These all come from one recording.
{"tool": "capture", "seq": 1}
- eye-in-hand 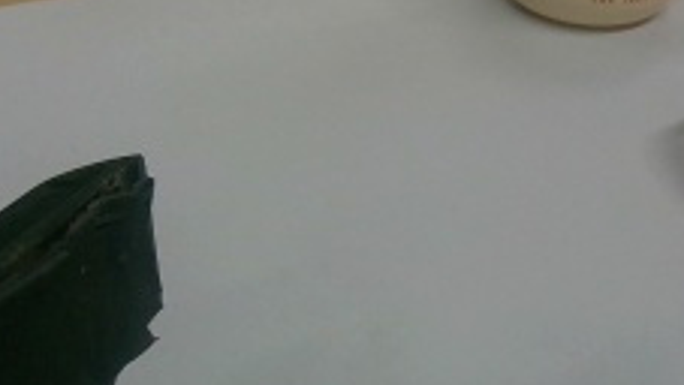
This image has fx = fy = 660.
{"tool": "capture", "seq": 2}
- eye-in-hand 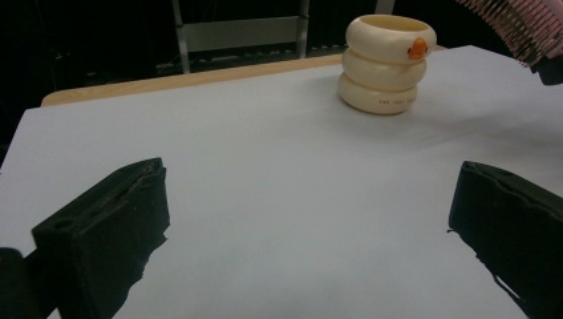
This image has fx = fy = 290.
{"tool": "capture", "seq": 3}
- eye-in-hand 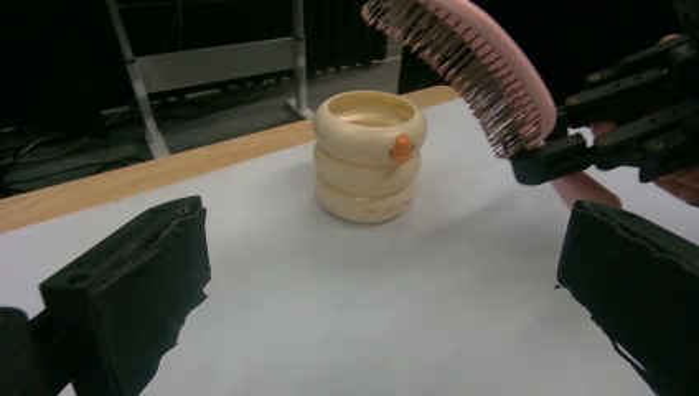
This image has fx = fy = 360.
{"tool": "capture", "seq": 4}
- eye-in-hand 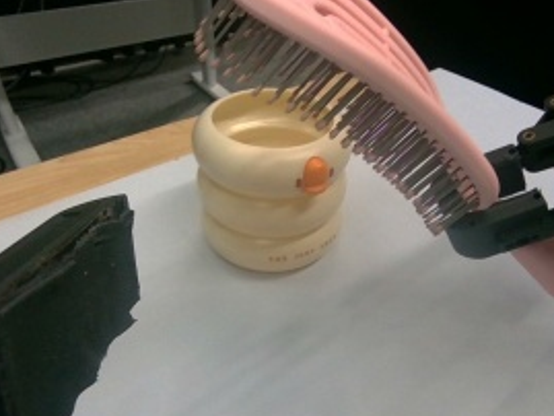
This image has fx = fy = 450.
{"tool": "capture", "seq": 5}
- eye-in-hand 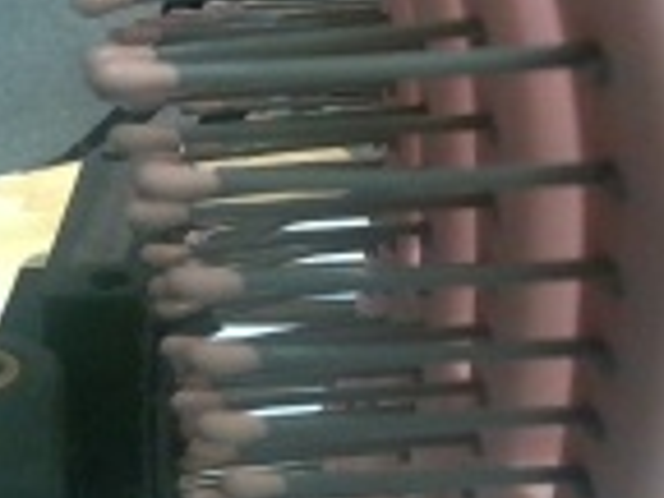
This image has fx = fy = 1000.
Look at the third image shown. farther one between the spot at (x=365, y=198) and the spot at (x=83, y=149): spot at (x=83, y=149)
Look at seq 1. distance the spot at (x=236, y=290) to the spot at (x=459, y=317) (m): 0.074
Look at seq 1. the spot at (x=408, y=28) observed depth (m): 0.349
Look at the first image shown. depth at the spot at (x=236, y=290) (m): 0.223
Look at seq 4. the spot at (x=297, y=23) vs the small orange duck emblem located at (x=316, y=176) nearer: spot at (x=297, y=23)
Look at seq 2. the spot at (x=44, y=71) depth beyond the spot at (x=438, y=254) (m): 0.940
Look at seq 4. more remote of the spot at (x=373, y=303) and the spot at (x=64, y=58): spot at (x=64, y=58)
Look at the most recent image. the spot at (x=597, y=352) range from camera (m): 0.063
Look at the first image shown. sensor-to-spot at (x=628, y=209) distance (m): 0.241
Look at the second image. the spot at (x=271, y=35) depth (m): 1.770
